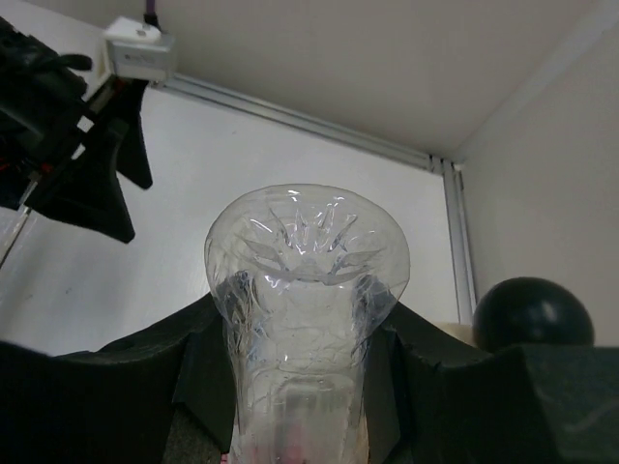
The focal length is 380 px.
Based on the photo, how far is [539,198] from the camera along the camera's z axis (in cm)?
63.8

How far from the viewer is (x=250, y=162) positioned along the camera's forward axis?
68.5 centimetres

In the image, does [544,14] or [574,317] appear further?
[544,14]

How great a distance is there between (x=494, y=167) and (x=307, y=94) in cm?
41.6

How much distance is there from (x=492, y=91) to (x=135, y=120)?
2.224ft

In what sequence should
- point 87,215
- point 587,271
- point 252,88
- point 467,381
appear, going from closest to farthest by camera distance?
point 467,381
point 87,215
point 587,271
point 252,88

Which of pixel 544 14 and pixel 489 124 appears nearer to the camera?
pixel 544 14

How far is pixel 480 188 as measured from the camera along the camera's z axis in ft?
2.628

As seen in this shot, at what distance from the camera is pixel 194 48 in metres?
0.721

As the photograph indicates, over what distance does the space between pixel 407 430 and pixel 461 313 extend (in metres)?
0.684

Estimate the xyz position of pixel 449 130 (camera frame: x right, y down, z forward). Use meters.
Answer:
(0.294, -0.223, 0.849)

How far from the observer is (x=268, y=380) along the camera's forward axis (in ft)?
0.376

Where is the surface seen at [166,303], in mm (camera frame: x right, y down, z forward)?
(-211, 103, 526)

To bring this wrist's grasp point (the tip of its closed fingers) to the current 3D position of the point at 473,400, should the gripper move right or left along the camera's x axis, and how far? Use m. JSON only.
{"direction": "right", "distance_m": 0.024}

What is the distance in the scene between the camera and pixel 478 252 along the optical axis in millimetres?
752

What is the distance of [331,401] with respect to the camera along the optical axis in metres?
0.116

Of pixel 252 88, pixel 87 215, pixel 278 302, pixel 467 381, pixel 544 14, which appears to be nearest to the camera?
pixel 467 381

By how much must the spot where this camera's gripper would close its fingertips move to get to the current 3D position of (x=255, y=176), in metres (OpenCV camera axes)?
(-0.105, -0.113, 0.526)

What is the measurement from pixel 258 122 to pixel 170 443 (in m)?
0.716

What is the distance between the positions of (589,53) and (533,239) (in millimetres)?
320

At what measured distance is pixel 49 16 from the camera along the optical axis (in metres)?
0.673

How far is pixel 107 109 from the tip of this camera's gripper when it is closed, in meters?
0.237

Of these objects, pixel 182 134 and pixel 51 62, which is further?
pixel 182 134

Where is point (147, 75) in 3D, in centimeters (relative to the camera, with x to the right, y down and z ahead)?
(-12.5, -11.2, 27.5)

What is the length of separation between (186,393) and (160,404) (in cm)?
1.2

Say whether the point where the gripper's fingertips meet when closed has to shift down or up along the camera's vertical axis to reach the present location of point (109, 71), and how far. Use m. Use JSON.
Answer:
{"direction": "up", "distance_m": 0.131}

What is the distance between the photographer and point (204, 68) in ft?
2.477
